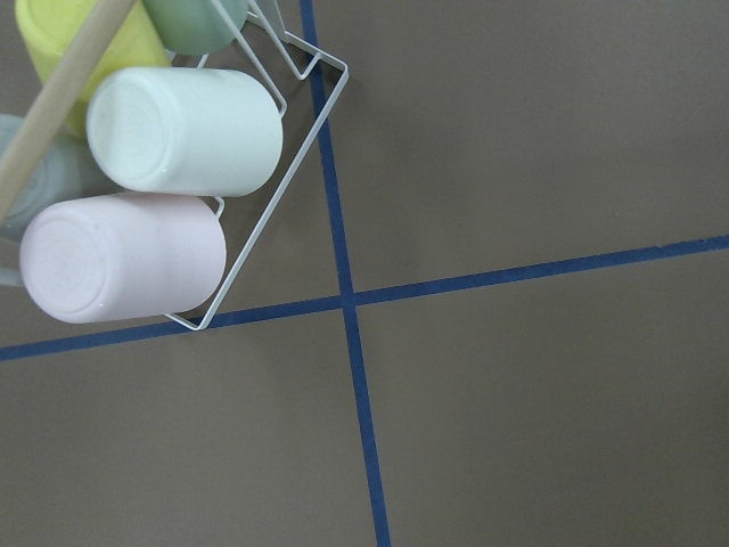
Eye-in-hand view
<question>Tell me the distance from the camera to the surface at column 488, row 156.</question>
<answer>40.0 cm.</answer>
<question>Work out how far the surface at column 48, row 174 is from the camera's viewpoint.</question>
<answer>25.4 cm.</answer>
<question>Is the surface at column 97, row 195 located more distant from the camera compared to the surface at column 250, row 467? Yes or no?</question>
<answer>No.</answer>
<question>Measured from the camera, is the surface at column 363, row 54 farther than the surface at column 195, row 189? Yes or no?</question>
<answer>Yes.</answer>
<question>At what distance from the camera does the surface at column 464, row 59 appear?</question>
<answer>40.5 cm.</answer>
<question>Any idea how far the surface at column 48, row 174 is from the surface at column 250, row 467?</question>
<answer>24.4 cm.</answer>
